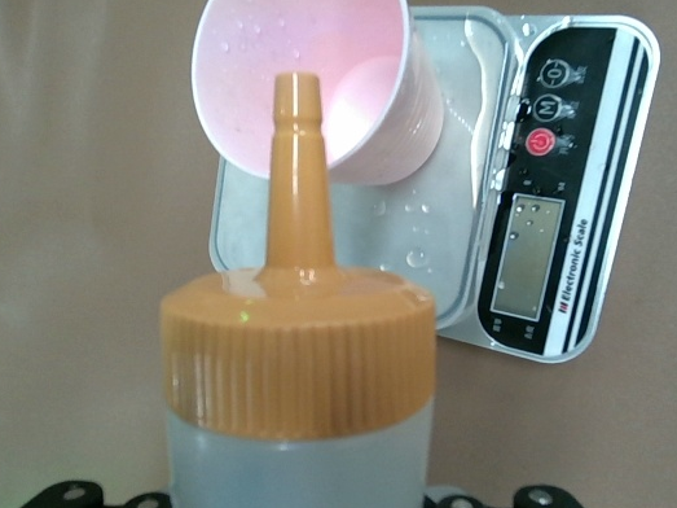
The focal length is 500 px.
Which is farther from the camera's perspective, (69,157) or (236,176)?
(69,157)

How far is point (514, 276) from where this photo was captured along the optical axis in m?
0.223

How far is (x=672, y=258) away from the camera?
8.40 inches

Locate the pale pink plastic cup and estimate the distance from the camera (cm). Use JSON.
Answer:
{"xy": [356, 61], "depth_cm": 22.4}

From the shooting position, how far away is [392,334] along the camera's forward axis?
0.182 metres

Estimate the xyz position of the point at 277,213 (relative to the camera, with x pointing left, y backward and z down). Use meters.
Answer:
(0.011, -0.094, -0.008)

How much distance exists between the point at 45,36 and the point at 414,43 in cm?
36.5

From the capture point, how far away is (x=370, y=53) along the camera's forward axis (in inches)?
8.67

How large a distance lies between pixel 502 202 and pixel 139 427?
301mm

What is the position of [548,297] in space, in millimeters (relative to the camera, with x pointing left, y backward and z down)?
(-93, -217, 19)

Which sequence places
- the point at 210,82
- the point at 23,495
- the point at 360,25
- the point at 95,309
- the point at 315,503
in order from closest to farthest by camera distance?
the point at 315,503
the point at 210,82
the point at 360,25
the point at 95,309
the point at 23,495

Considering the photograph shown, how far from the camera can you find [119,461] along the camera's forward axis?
37.6 centimetres

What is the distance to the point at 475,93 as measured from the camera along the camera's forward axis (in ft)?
0.705

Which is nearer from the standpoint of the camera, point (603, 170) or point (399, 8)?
point (399, 8)

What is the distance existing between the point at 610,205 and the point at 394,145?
0.337 ft

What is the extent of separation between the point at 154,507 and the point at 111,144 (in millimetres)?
318

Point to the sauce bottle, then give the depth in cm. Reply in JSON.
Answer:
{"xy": [294, 404], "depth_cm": 7.2}

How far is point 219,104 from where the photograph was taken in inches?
6.89

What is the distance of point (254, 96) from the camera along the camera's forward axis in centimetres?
18.9
